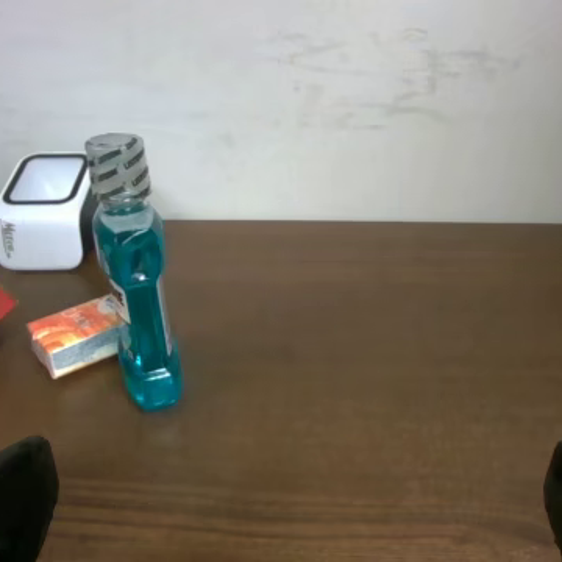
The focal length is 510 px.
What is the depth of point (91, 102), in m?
0.570
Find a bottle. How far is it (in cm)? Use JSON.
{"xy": [127, 224], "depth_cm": 27.9}
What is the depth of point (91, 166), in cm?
27.6
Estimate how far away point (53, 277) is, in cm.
50.3
